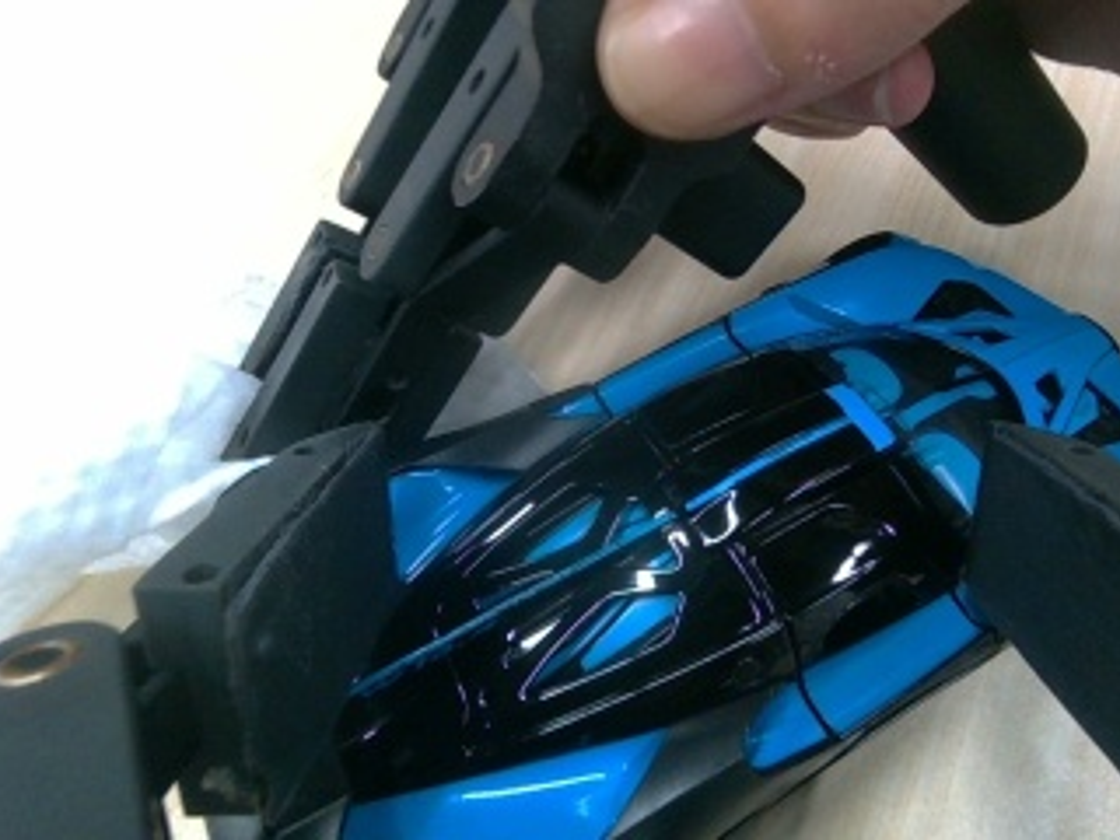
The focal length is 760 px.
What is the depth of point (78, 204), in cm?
17.9
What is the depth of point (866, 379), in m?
0.12
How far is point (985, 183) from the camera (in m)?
0.14
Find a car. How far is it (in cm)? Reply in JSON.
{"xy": [677, 610], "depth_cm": 9.2}
